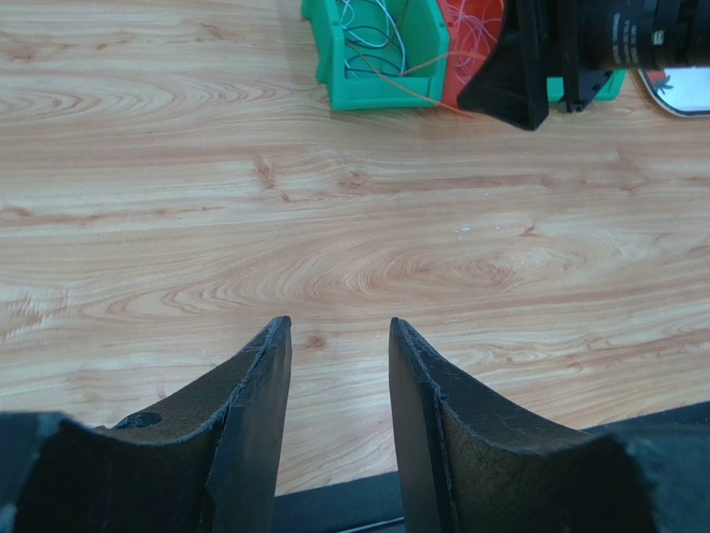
Input: what is distance of the point at x=591, y=149 to the camera
Use cm.
Output: approx. 58.7 cm
Input: Please verify whether the lens is less than 20 cm from the point at x=58, y=275. Answer yes or no.
Output: no
Input: depth from camera for the point at x=291, y=272
Use cm.
Output: approx. 43.7 cm
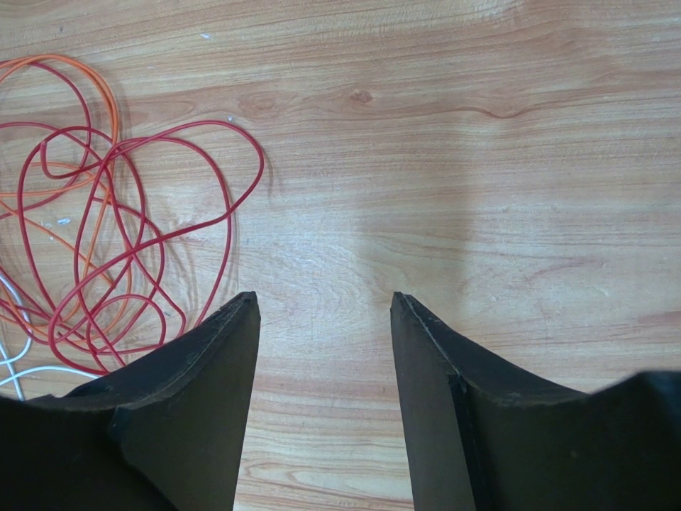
Input: what is distance of the point at x=516, y=203 to the camera
Use cm.
Output: approx. 19.3 cm
Input: Please verify whether the lens is less than 9 cm from the point at x=408, y=305. Answer yes or no.
Output: no
Input: depth from camera for the point at x=323, y=448
Use cm.
Output: approx. 23.0 cm
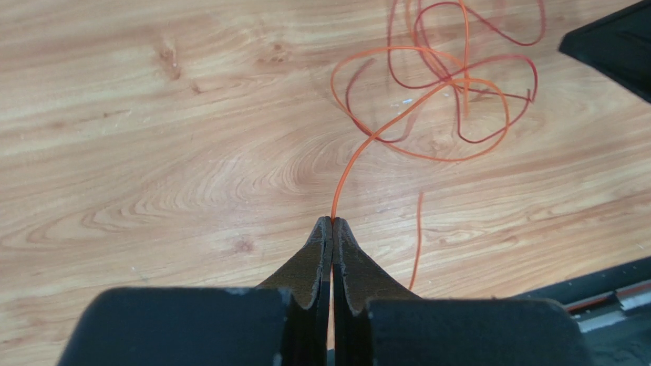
Input: what is distance of the point at x=510, y=178 to the camera
Use cm.
Output: approx. 32.9 cm
Input: Please verify whether the lens is less than 40 cm from the point at x=193, y=74. Answer yes or no.
Output: yes
Input: depth from camera for the point at x=99, y=144
Use cm.
Output: approx. 28.7 cm
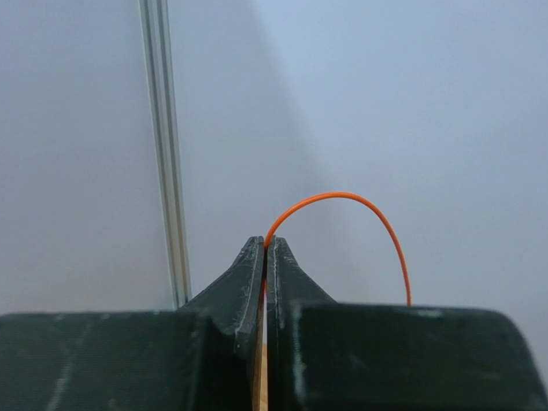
Input: what is distance of the point at x=400, y=302 to the camera
Use cm.
Output: approx. 52.4 cm
Input: Please verify whether the lens is less than 30 cm from the point at x=58, y=261. Answer yes or no.
Output: no
Input: depth from camera for the point at x=79, y=174
Use cm.
Output: approx. 57.1 cm
